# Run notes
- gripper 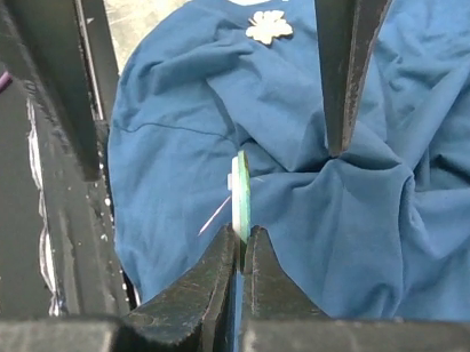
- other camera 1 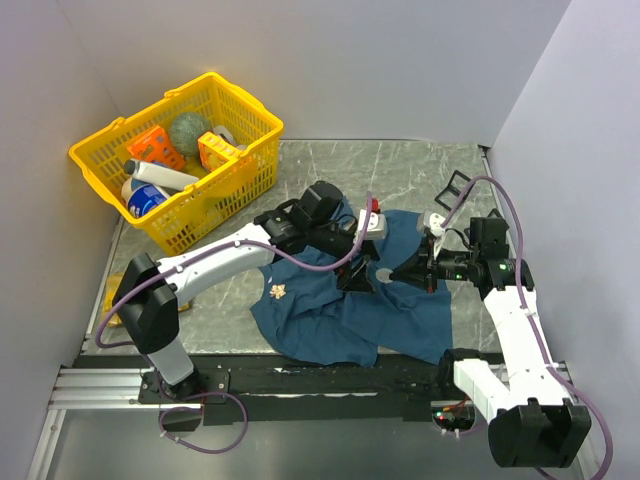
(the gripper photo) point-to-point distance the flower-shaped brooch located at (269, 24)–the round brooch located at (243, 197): 332 mm
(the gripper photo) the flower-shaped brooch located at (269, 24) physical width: 41 mm
